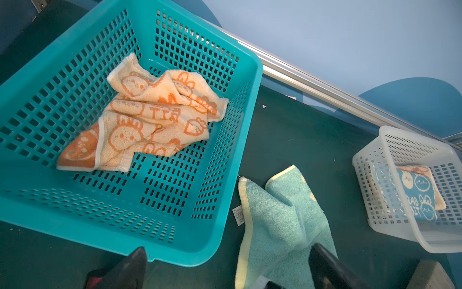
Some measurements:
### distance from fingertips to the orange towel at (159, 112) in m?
Approximately 0.248 metres.

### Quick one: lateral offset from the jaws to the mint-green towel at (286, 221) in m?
0.121 metres right.

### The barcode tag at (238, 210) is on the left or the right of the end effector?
Right.

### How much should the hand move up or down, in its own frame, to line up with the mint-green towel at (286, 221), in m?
0.166 metres down.

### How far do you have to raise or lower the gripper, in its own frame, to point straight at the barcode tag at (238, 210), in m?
0.135 metres down.

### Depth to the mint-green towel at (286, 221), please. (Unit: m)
Approximately 0.326 metres.

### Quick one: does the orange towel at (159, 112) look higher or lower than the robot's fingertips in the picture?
Higher.

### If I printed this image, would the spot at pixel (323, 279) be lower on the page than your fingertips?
Yes.

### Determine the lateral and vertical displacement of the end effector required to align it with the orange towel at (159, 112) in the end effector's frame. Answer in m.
0.114 metres left, 0.027 metres up.

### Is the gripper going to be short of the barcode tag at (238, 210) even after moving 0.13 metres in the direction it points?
Yes.

